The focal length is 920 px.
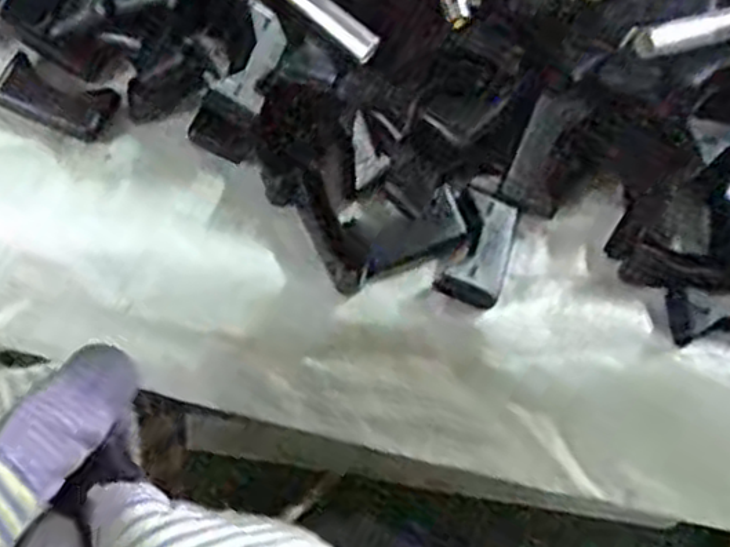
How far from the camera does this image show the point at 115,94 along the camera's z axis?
44.1 cm

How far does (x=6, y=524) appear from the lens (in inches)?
10.47

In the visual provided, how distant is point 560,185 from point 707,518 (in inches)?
6.84

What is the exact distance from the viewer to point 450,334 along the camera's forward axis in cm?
43.4

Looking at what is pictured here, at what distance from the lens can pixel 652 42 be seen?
428 millimetres

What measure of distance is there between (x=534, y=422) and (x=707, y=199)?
0.435 ft

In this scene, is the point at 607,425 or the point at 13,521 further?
the point at 607,425

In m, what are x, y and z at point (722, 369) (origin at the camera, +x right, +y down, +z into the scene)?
(0.160, 0.044, 0.439)

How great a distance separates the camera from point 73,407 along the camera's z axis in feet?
0.93

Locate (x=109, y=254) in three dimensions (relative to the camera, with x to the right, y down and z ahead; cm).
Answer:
(-12.0, -0.9, 41.9)

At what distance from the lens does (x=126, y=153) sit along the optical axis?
43.8cm

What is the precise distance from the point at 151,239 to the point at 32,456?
0.553ft

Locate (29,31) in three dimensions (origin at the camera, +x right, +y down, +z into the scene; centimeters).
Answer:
(-16.7, -12.1, 44.0)

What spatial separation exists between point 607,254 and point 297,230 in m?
0.15

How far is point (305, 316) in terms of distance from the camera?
42.6 cm

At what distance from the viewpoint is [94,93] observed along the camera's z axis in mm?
440

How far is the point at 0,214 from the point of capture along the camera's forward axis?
1.369ft

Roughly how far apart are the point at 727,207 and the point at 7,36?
356 mm

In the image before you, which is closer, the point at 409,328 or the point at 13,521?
the point at 13,521

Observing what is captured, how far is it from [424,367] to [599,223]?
11.1cm
